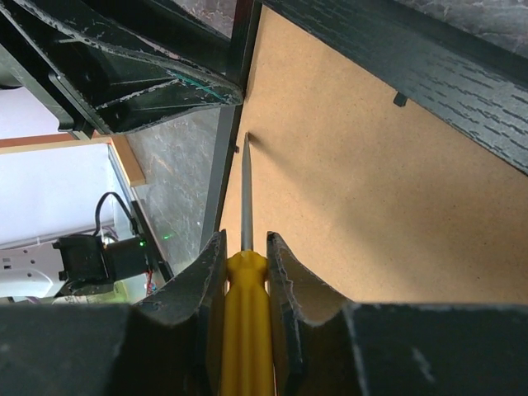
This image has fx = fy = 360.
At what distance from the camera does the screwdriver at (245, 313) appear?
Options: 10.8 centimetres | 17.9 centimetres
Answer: 10.8 centimetres
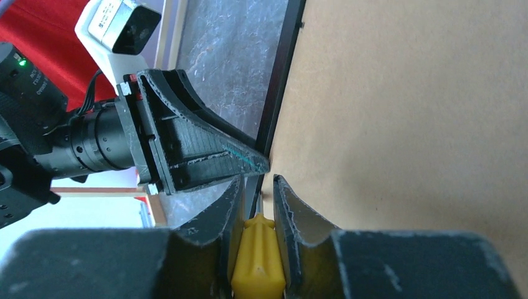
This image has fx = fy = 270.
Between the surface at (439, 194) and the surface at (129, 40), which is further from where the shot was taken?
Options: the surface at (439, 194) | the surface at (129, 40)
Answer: the surface at (129, 40)
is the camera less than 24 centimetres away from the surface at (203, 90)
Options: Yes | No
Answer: No
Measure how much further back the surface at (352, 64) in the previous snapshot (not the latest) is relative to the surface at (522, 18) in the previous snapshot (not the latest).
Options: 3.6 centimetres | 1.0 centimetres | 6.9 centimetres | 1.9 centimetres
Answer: 3.6 centimetres
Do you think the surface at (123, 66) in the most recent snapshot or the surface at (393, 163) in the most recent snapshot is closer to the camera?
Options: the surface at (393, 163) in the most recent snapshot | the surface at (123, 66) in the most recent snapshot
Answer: the surface at (393, 163) in the most recent snapshot
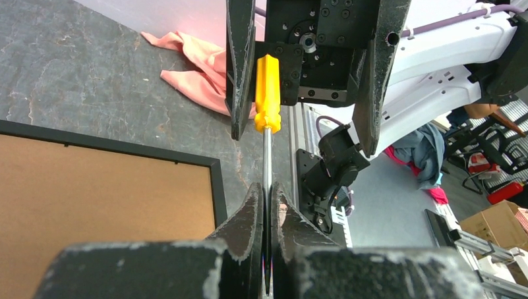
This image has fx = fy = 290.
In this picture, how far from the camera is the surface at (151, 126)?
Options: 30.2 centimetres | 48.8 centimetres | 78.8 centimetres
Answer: 48.8 centimetres
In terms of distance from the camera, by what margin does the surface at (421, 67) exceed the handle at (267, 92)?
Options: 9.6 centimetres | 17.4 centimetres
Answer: 17.4 centimetres
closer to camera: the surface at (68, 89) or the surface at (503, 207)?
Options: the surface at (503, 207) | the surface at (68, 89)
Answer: the surface at (68, 89)
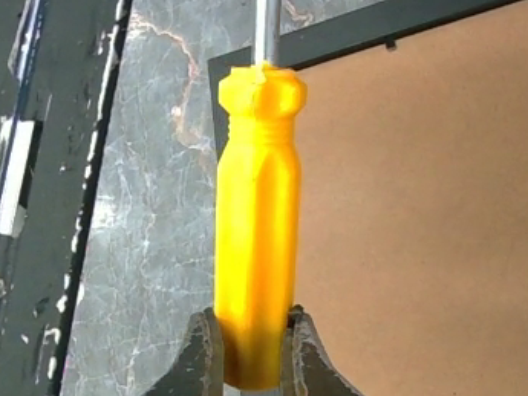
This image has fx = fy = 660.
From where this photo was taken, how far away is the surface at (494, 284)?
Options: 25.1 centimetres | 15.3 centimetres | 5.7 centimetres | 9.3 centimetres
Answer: 25.1 centimetres
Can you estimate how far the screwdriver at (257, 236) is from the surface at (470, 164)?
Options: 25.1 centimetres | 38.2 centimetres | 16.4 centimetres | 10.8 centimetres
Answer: 16.4 centimetres
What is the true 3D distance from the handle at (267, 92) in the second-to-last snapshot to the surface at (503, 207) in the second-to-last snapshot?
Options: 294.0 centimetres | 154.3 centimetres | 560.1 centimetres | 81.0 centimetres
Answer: 294.0 centimetres
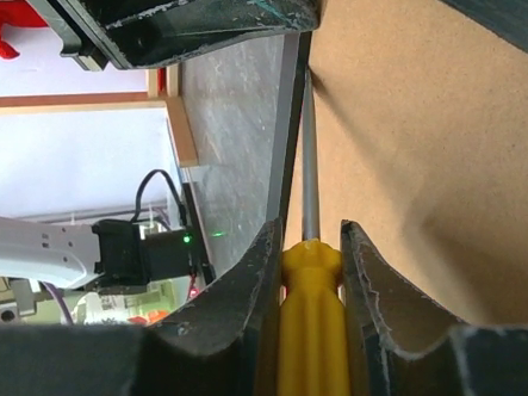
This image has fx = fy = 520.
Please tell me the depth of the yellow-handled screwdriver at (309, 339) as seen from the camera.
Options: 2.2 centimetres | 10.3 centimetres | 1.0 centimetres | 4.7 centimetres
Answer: 10.3 centimetres
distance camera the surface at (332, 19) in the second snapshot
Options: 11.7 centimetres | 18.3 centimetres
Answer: 18.3 centimetres
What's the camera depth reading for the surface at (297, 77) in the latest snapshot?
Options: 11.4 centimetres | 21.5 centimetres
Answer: 21.5 centimetres
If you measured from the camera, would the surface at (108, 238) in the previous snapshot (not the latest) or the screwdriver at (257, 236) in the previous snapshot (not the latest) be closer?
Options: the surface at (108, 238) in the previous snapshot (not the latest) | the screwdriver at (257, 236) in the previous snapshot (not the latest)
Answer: the screwdriver at (257, 236) in the previous snapshot (not the latest)
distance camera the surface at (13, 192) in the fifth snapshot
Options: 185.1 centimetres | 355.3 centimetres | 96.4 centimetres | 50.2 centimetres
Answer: 96.4 centimetres
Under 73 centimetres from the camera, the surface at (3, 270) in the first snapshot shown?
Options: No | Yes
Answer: Yes
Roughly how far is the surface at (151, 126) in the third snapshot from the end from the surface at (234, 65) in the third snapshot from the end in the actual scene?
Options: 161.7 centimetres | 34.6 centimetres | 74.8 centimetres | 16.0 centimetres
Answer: 34.6 centimetres
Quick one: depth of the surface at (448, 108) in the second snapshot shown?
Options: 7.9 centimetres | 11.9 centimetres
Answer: 11.9 centimetres
